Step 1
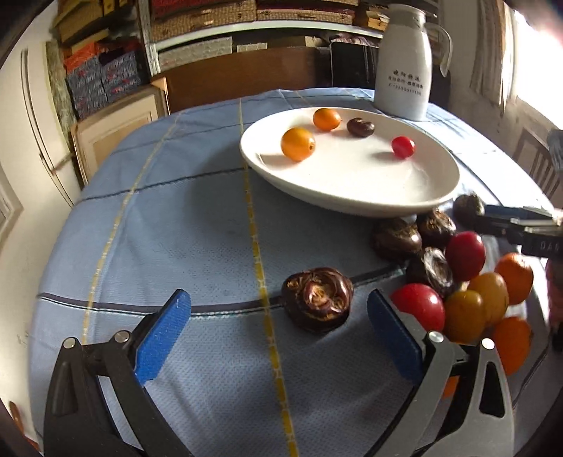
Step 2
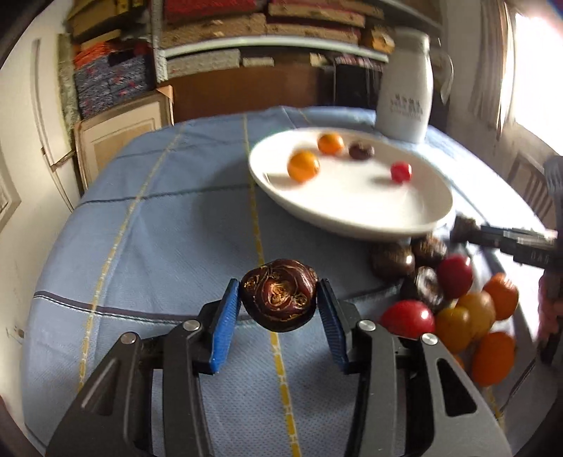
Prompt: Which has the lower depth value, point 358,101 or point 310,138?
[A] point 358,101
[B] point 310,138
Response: [B] point 310,138

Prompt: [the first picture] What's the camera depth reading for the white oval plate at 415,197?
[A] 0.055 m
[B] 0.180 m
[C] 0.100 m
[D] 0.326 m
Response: [B] 0.180 m

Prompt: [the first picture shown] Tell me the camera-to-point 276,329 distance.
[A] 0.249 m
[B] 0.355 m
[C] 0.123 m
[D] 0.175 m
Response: [C] 0.123 m

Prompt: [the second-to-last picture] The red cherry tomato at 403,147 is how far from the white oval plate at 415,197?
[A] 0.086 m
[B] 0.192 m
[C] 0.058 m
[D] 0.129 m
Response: [A] 0.086 m

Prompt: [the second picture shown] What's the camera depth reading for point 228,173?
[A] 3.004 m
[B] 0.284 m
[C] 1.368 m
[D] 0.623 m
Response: [B] 0.284 m

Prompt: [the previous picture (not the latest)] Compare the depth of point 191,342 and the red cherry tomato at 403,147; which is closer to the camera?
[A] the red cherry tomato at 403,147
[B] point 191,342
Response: [B] point 191,342

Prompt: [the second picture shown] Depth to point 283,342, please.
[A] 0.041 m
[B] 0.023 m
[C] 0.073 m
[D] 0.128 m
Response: [D] 0.128 m

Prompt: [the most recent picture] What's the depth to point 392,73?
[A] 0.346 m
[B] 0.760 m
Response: [A] 0.346 m

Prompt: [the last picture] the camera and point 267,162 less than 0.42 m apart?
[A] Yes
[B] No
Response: [A] Yes

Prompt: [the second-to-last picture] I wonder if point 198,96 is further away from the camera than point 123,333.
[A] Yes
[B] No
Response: [A] Yes

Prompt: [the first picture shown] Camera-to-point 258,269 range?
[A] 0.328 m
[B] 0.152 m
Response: [B] 0.152 m

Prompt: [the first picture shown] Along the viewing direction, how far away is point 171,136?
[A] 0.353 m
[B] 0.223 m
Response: [A] 0.353 m

